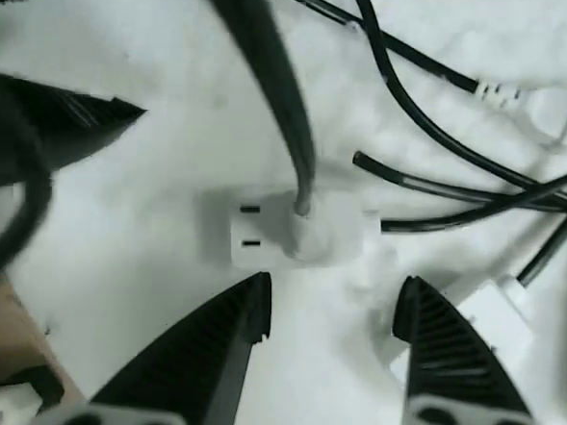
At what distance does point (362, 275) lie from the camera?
166mm

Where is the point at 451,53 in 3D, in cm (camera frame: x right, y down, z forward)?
(6.5, -6.2, 16.7)

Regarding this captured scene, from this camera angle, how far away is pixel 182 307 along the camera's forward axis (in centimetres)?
16.9

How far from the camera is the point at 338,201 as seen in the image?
0.508ft

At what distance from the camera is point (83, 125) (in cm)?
12.7

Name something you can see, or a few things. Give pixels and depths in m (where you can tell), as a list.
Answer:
- white outlet block (291, 232)
- white plug (557, 111): 0.157 m
- thick black cable (272, 93)

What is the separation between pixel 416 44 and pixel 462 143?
0.141 feet

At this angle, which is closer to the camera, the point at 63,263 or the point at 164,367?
the point at 164,367

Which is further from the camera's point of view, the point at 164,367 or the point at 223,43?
the point at 223,43

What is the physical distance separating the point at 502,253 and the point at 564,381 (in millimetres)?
53

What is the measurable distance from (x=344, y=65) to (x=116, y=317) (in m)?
0.131

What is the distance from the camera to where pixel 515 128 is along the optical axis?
6.46 inches

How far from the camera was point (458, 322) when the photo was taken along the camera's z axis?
0.342ft

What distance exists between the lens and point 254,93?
170mm

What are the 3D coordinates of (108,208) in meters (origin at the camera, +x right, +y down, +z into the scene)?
(-0.068, -0.002, 0.172)

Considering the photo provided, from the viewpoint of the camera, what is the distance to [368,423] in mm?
164
